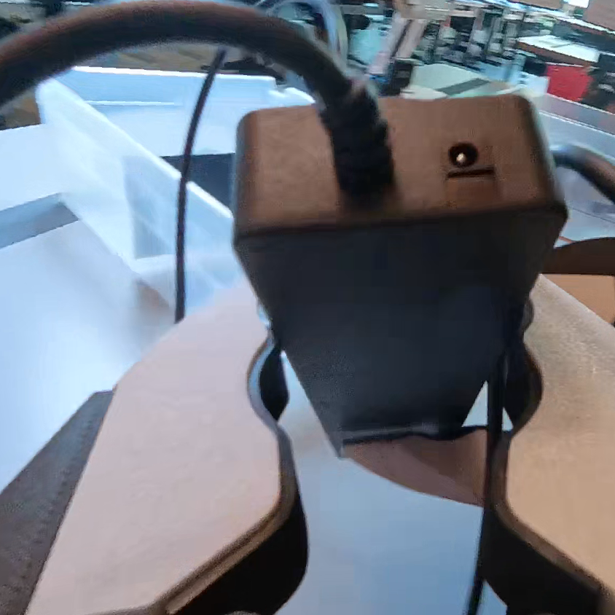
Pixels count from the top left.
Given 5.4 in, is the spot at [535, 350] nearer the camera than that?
yes
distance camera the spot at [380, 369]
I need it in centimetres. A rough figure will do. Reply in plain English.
The estimated depth of the spot at [380, 369] from the camera is 12 cm.
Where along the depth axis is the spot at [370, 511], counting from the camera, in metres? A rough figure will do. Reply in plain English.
In camera coordinates, the spot at [370, 511] has a depth of 0.28 m.
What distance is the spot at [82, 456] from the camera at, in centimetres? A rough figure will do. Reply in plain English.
The z-distance from the camera to the spot at [82, 456] is 8 cm.
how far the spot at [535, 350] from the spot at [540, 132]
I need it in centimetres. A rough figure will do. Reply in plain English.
The spot at [540, 132] lies at a distance from the spot at [535, 350] of about 4 cm.
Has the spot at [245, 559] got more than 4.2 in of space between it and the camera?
no
